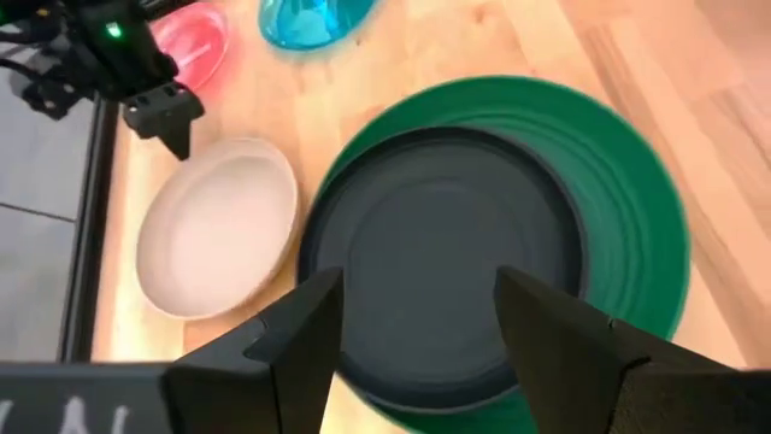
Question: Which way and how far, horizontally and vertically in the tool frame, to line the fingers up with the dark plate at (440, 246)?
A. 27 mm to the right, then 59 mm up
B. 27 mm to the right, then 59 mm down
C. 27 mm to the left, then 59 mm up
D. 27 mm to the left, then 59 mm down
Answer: B.

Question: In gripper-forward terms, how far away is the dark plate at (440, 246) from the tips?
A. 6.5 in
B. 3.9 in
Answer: A.

